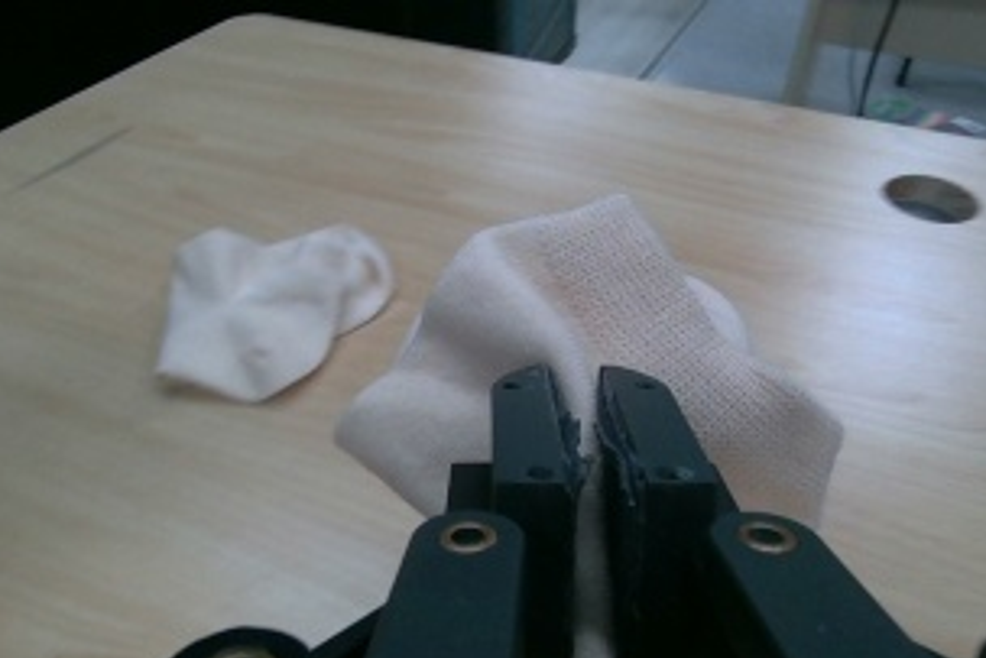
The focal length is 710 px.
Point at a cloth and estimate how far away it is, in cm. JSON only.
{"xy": [274, 299], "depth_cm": 31.8}
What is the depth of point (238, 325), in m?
0.310
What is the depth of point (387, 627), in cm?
5.9
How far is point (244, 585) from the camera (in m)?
0.231
